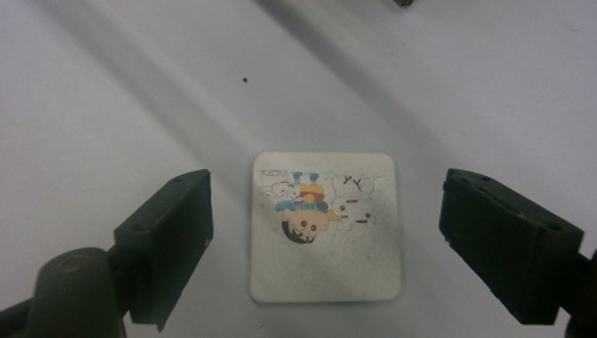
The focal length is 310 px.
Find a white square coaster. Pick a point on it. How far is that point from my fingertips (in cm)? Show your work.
Where the fingertips would meet: pixel (322, 186), depth ≈ 11.2 cm
White square coaster: pixel (325, 252), depth ≈ 12.1 cm
Ahead = object depth − fingertip depth = 12.1 − 11.2 = 0.9 cm
Right of the fingertips ≈ 0.2 cm
Down from the fingertips ≈ 2.7 cm
Straight-line distance = √(ahead² + right² + down²) = √(0.9² + 0.2² + 2.7²) = 2.9 cm
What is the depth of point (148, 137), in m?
0.127
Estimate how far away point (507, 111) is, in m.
0.137
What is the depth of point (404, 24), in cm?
14.2
